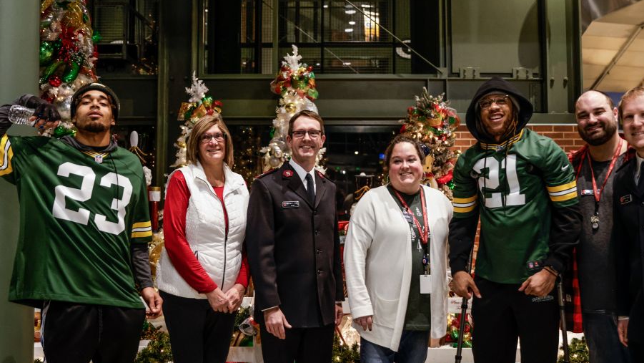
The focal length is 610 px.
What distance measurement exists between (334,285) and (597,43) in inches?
340

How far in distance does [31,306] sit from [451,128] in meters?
4.42

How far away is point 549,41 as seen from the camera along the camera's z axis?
22.9 feet

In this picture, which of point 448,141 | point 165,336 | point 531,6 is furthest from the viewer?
point 531,6

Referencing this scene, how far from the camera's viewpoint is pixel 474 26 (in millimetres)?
7133

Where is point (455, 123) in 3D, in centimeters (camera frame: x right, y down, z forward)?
(132, -57, 596)

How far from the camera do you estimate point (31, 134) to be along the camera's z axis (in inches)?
111

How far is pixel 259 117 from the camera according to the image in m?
7.31

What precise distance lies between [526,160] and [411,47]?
5.34 metres

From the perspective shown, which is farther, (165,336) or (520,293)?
(165,336)

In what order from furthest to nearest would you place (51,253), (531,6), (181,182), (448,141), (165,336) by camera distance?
(531,6) → (448,141) → (165,336) → (181,182) → (51,253)

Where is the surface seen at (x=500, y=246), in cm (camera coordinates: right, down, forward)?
(83, 30, 280)

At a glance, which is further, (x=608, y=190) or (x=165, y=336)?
(x=165, y=336)

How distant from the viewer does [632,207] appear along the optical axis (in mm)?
2542

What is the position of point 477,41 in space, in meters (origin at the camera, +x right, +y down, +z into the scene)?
(1.85, -1.65, 7.13)

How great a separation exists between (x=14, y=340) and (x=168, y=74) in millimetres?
5053

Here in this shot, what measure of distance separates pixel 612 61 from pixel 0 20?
418 inches

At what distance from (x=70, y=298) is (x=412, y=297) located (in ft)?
5.02

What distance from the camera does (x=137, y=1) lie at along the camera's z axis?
8.98 meters

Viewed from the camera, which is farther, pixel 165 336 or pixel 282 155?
pixel 282 155

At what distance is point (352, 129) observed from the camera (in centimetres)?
738

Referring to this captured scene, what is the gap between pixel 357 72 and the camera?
312 inches

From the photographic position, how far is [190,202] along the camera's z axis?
10.1 ft
